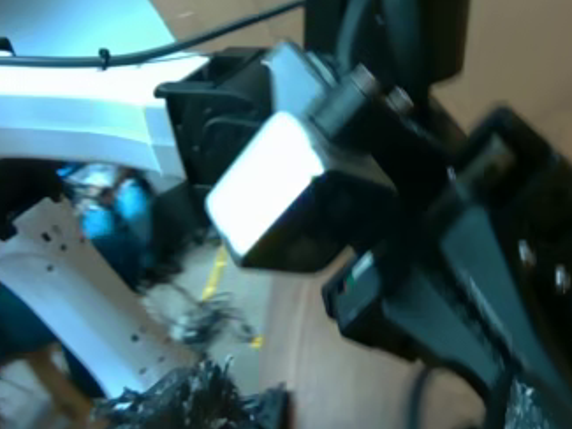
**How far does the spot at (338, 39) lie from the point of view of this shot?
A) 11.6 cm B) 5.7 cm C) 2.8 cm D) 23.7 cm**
D

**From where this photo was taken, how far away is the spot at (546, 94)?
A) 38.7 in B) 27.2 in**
A

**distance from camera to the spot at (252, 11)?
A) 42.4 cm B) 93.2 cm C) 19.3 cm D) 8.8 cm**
B

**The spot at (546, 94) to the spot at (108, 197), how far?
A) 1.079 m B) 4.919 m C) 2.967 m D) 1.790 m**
C

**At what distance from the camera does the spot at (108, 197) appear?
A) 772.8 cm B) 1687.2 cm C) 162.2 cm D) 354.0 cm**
D

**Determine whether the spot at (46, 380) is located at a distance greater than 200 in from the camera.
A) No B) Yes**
A

